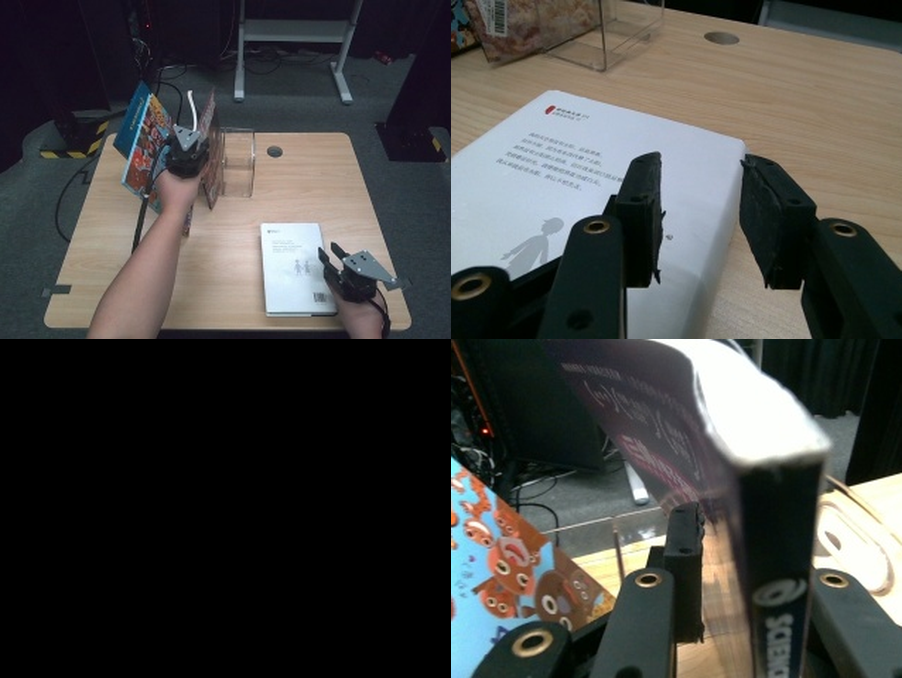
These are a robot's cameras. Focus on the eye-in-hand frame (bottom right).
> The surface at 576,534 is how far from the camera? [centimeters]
24.7 cm
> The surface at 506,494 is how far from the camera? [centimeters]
159.6 cm
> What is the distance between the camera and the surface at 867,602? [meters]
0.064 m
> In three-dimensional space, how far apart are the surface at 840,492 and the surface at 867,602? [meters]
0.178 m
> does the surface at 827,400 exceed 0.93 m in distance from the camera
yes
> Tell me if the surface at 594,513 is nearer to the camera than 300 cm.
yes
